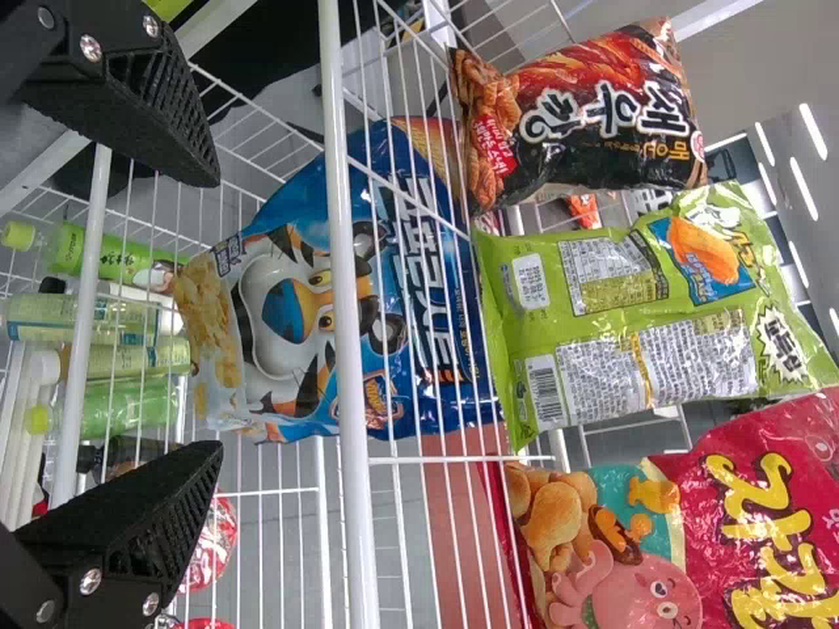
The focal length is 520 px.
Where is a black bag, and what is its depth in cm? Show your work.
Pixel: (591, 118)
Opposite edges: (467, 132), (689, 101)
Apparent size = sqrt((689 - 467)^2 + (132 - 101)^2) = 224 px
Real size ≈ 17.4 cm
Distance = focal length * real size / apparent size = 520 * 17.4 / 224 = 40.4 cm
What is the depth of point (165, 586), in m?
0.097
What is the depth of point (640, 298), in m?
0.340
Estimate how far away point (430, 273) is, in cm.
41.6
